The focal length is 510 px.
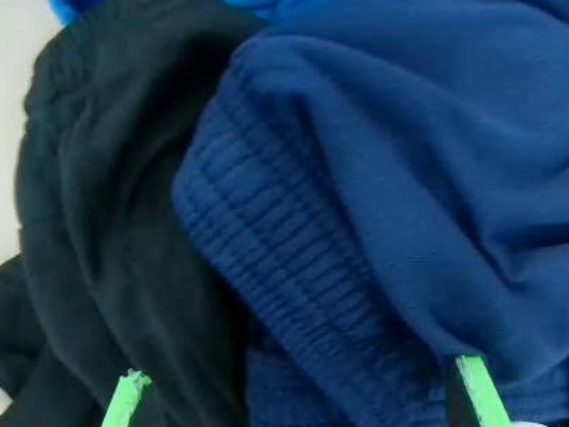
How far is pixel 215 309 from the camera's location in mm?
150

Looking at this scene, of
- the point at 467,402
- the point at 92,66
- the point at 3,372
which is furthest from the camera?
the point at 3,372

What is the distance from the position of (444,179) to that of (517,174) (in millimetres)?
21

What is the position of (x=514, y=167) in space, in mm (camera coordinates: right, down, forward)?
(58, -13, 122)

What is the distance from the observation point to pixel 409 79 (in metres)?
0.118

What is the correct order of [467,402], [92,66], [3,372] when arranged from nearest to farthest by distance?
1. [467,402]
2. [92,66]
3. [3,372]

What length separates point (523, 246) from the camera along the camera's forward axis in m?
0.128

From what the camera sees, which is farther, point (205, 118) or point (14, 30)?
point (14, 30)

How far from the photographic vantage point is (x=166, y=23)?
0.135 meters

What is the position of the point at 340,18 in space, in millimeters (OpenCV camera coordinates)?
(14, -51, 127)

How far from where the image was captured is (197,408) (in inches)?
6.24

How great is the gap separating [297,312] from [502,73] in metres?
0.081

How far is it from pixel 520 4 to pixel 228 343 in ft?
0.431

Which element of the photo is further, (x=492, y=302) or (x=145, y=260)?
(x=145, y=260)

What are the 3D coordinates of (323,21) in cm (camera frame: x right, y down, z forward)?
(1.0, -5.0, 12.8)

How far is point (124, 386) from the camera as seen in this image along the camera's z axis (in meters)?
0.127

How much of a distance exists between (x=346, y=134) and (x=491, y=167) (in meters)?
0.038

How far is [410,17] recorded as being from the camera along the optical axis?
0.403 feet

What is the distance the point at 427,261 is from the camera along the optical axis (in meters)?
0.120

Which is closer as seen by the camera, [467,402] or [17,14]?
[467,402]

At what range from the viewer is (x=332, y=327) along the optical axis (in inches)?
5.03

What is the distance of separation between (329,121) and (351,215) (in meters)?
0.022

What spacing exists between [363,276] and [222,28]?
0.076 meters
